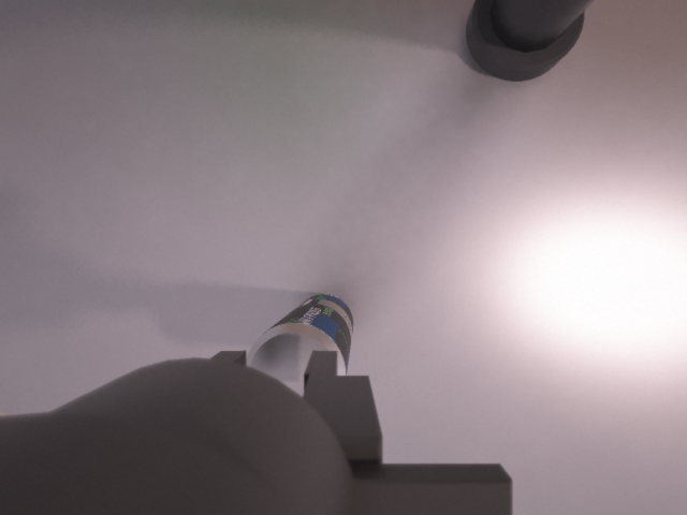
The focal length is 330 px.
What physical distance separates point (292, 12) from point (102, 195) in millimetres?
247

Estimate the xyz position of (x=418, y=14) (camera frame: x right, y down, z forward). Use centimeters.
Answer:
(6.7, -21.7, 29.1)

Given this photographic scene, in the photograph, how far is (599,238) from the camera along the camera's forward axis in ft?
0.927

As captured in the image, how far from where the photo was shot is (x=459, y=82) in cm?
28.9

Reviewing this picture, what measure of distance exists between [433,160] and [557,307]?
16.9 cm

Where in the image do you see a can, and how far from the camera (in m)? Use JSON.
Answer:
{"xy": [302, 337], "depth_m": 0.163}

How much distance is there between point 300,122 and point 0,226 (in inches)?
12.15

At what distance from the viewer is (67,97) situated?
31.2cm

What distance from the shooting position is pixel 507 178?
0.287 meters

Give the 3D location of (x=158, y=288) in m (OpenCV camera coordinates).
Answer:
(-0.175, 0.029, 0.307)

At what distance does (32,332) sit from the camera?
315mm

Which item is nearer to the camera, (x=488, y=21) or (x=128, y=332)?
(x=488, y=21)

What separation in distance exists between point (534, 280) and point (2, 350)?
1.657 ft

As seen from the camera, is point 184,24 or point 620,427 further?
point 184,24

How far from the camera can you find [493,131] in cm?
28.7

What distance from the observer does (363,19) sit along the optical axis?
294 millimetres

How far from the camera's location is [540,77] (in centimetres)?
28.5
